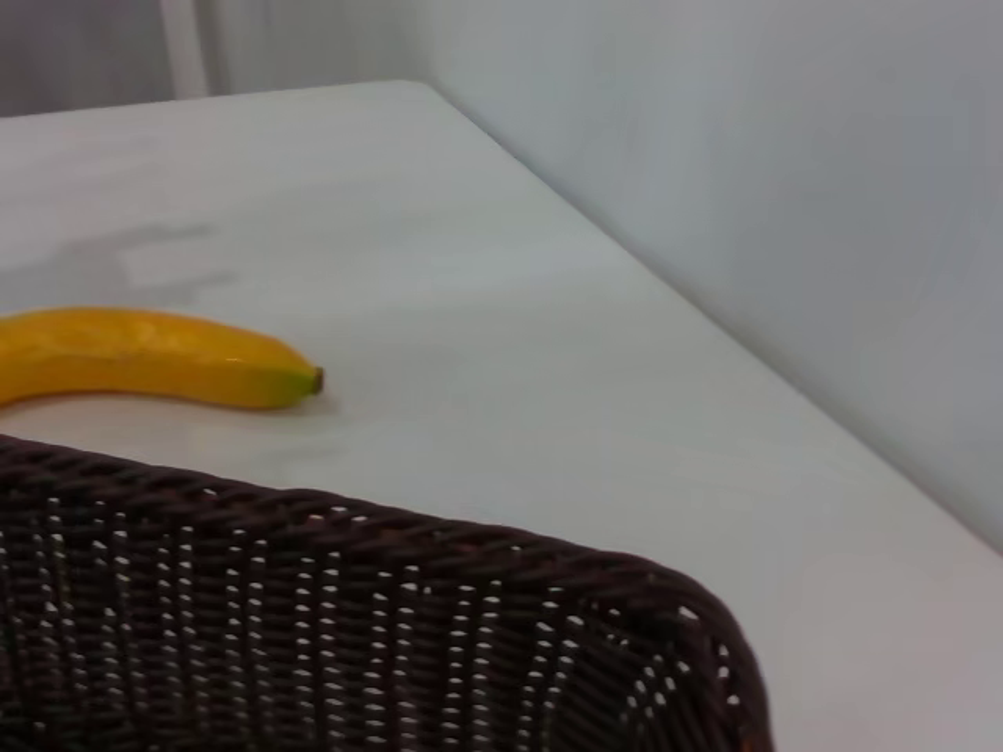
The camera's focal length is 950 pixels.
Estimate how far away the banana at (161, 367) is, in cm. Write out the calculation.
Physical size ≈ 4.1 cm
Endpoints: (161, 397), (162, 313)
Apparent size = √((162 − 161)² + (397 − 313)²) = 84 px
Distance from the camera = focal length × physical size ÷ apparent size = 950 × 4.1 ÷ 84 = 46.4 cm
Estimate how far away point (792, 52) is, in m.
0.438
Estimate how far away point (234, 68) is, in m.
1.368
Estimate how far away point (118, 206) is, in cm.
62.5
